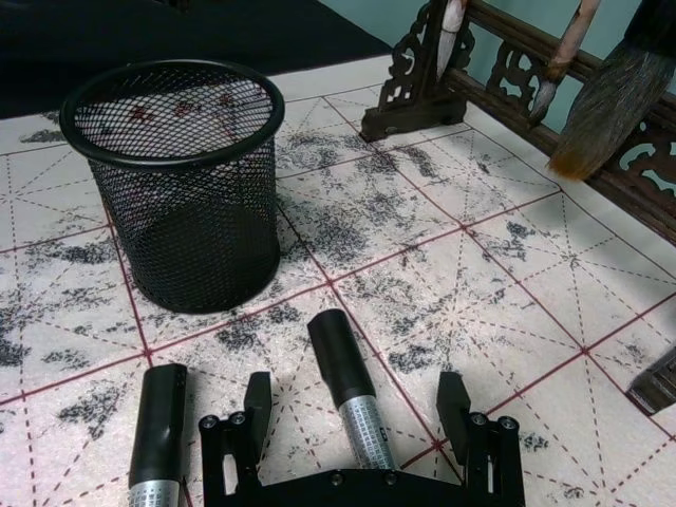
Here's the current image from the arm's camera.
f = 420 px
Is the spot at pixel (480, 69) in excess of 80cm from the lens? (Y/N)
N
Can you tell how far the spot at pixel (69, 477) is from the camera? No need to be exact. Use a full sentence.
In this image, the depth of the spot at pixel (69, 477) is roughly 16cm.
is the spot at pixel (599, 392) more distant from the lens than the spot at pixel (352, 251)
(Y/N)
N
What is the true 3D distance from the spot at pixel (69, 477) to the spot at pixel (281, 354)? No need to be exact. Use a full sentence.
From the spot at pixel (69, 477) to the spot at pixel (281, 354) it is 10cm.
